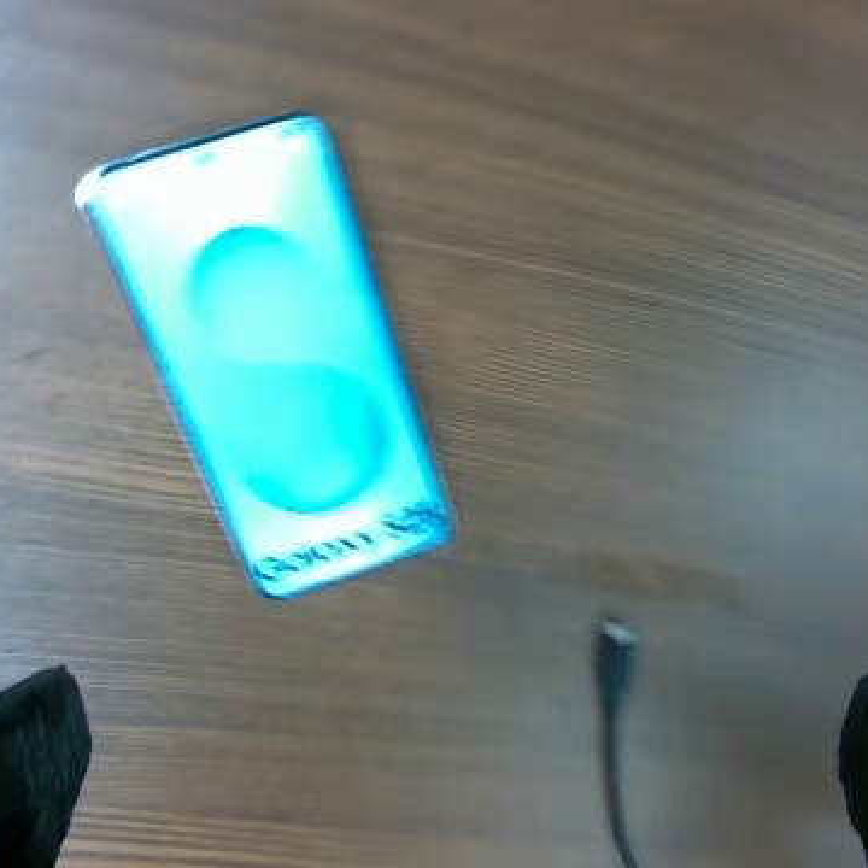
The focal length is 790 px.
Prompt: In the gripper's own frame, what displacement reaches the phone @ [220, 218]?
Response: Left by 0.075 meters, up by 0.028 meters, forward by 0.166 meters

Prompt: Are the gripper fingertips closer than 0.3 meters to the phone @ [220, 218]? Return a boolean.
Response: True

